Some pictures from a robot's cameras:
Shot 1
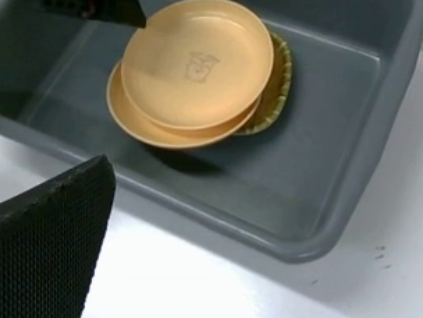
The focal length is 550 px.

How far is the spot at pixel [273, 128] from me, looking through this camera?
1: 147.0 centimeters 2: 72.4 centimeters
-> 2
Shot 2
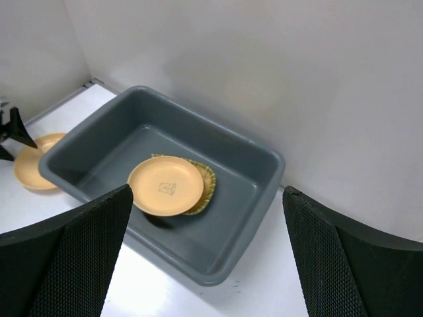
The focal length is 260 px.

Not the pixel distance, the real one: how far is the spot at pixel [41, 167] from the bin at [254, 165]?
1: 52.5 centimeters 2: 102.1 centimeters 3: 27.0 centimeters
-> 1
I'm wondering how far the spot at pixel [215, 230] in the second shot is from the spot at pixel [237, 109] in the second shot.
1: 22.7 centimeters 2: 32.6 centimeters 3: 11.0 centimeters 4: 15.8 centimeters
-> 2
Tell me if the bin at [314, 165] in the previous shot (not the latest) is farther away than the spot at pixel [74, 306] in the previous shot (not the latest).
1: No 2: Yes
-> 2
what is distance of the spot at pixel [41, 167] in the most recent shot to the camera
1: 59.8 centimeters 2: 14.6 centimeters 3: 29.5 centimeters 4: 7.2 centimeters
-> 1
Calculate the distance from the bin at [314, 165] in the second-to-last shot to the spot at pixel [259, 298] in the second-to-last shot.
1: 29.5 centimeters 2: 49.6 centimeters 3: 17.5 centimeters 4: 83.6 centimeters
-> 3
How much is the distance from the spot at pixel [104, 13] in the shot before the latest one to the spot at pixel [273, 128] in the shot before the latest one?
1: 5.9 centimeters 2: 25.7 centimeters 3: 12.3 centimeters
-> 2
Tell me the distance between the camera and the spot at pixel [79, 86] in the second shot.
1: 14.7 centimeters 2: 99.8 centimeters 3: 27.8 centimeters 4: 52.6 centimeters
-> 2
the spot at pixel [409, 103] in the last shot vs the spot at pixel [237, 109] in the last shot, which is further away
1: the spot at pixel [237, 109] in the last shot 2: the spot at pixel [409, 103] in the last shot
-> 1
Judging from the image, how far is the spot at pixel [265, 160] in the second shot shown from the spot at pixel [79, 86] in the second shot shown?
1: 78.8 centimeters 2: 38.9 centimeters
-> 1
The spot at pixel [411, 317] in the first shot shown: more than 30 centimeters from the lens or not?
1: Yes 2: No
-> 1
